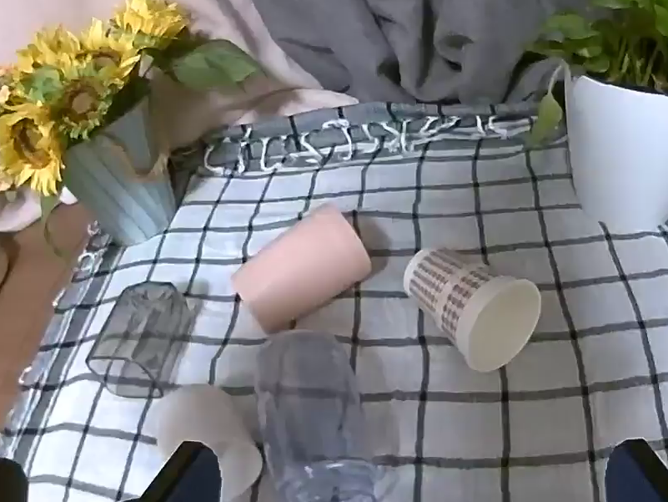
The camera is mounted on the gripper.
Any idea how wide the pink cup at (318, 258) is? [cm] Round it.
7 cm
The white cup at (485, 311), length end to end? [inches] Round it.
4 in
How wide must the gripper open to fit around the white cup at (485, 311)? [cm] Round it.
6 cm
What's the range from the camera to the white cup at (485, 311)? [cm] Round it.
34 cm
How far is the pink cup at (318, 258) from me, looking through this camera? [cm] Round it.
41 cm
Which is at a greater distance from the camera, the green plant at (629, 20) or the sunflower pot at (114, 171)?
the sunflower pot
